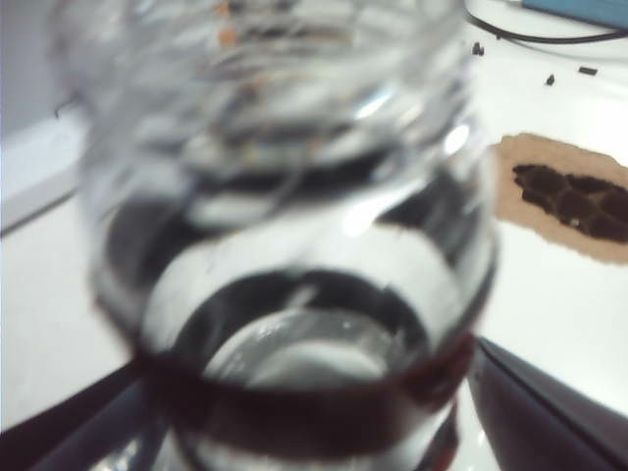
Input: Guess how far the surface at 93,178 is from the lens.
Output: Close to 24.1 centimeters.
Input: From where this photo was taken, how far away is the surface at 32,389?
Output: The surface at 32,389 sits about 17.2 centimeters away.
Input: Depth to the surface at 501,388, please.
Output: 7.8 centimeters.
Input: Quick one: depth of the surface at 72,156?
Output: Estimated at 24.1 centimeters.
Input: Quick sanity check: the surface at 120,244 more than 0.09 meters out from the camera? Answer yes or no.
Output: Yes
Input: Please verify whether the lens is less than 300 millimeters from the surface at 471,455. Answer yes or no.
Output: Yes
